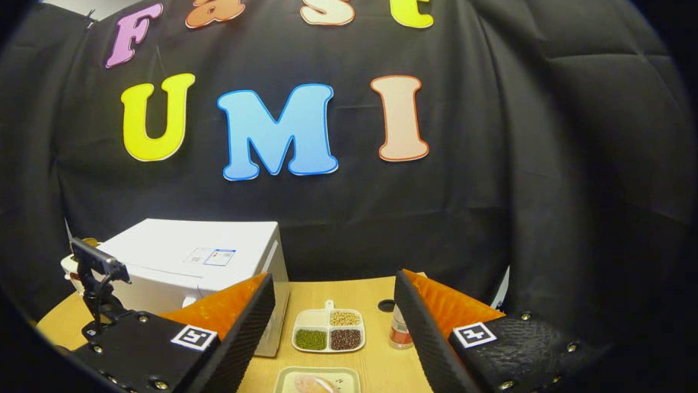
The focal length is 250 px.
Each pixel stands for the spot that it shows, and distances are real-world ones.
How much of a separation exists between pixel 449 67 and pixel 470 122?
229 mm

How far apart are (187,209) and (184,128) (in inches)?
11.78

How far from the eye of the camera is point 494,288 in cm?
75.6

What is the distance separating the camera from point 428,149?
74.0 centimetres

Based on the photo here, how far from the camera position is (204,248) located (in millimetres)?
412

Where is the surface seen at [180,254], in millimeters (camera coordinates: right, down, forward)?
(-316, 137, 372)

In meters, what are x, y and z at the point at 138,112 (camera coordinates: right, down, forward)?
(-0.705, -0.299, 0.537)

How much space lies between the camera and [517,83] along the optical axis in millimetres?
501

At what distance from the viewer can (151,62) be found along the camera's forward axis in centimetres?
50.4

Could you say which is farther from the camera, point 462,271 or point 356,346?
point 462,271

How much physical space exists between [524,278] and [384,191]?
1.749ft

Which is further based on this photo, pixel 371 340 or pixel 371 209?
pixel 371 209

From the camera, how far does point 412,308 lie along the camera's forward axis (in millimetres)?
115

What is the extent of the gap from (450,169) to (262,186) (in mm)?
605

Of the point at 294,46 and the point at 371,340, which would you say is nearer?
the point at 371,340

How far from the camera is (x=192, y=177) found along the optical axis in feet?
2.127

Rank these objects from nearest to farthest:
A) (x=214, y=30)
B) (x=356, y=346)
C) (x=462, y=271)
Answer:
1. (x=356, y=346)
2. (x=214, y=30)
3. (x=462, y=271)

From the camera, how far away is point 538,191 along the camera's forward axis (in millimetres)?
495

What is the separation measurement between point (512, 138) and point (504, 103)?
0.129 m

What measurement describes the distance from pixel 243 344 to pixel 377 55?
0.833 metres

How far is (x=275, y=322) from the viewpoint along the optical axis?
1.422 ft

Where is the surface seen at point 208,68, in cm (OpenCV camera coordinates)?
(-44.5, -45.2, 57.1)

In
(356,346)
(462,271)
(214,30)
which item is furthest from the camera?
(462,271)
